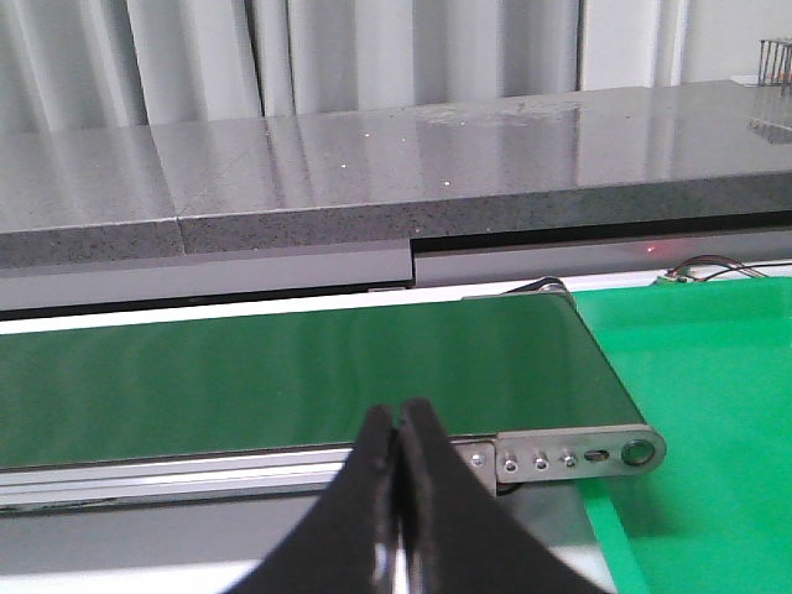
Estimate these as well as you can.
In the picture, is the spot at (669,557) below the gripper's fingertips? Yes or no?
Yes.
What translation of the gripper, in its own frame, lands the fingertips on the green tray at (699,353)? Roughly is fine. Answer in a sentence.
The fingertips will meet the green tray at (699,353) after a gripper-frame move of 228 millimetres to the right, 143 millimetres down and 323 millimetres forward.
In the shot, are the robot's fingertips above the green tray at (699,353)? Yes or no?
No.
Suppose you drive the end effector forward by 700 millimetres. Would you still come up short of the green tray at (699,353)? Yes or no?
No
